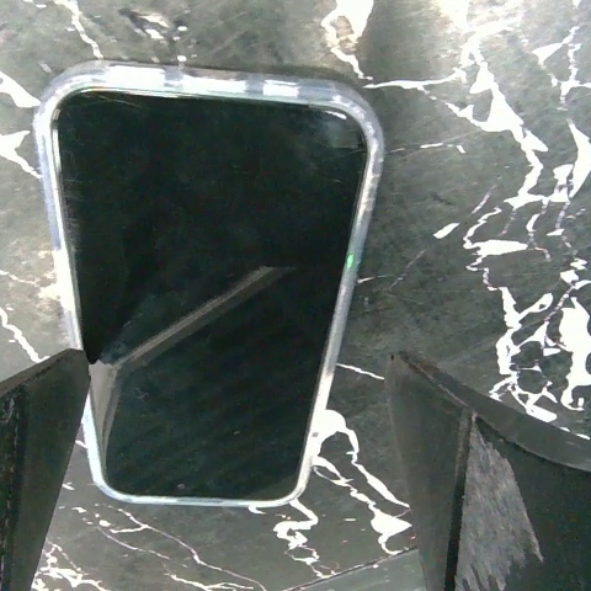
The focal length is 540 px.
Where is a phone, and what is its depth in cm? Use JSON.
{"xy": [212, 166], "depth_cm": 12.4}
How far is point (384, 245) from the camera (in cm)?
14.4
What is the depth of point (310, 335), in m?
0.156
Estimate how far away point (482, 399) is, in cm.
10.5
